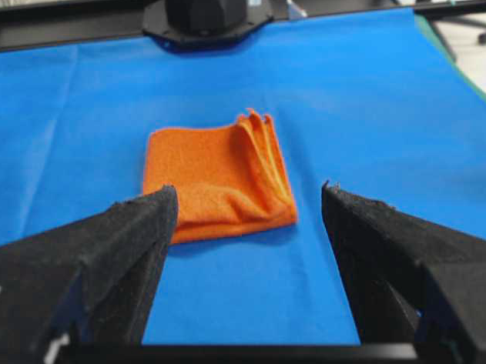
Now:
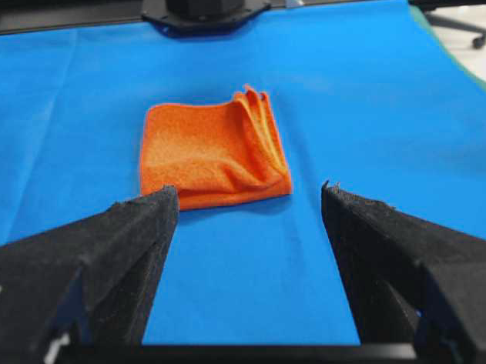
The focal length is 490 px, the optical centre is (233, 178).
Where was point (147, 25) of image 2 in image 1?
[148, 39]
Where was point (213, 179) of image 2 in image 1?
[217, 210]
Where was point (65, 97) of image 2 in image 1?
[66, 119]
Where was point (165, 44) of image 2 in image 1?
[166, 60]
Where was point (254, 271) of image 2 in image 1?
[260, 308]
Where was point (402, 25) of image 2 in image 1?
[407, 38]
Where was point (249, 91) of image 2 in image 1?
[252, 115]
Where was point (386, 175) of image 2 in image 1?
[393, 202]
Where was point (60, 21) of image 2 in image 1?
[60, 36]
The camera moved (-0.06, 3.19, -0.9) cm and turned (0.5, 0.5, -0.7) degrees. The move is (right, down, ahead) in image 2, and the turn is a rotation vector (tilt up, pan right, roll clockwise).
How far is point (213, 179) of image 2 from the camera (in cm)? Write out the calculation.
Match in image 1: (217, 210)
Lens distortion: small
Without the rotation = (217, 210) rotated by (-0.5, -0.5, 0.7) degrees = (212, 214)
Shift in y = 214 - 179 = 35 px
Pixels from centre = 214 - 178 = 36 px
Depth = (focal length × move down - pixels from centre × move ahead) / shift = (490 × 3.19 - 36 × (-0.9)) / 35 = (1563.1 - (-32.4)) / 35 = 1595.5 / 35 = 45.6 cm
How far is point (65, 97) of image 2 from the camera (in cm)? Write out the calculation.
Match in image 1: (66, 119)
Lens distortion: small
Without the rotation = (66, 119) rotated by (-0.5, -0.5, 0.7) degrees = (62, 121)
Shift in y = 121 - 97 = 24 px
Pixels from centre = 121 - 178 = -57 px
Depth = (focal length × move down - pixels from centre × move ahead) / shift = (490 × 3.19 - (-57) × (-0.9)) / 24 = (1563.1 - 51.3) / 24 = 1511.8 / 24 = 63.0 cm
